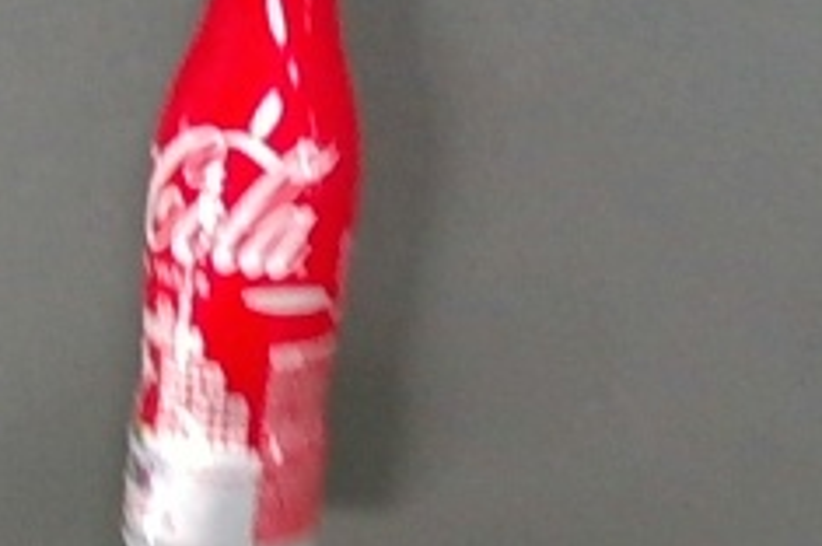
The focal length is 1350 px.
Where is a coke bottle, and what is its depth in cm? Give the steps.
Location: (250, 299)
Opposite edges: (150, 194), (355, 217)
Size in pixels = √((355 - 150)² + (217 - 194)²) = 206 px
Physical size ≈ 5.0 cm
Distance from the camera = focal length × physical size / size in pixels = 1350 × 5.0 / 206 = 32.8 cm
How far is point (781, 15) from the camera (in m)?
0.35
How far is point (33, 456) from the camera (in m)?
0.39
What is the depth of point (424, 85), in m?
0.36
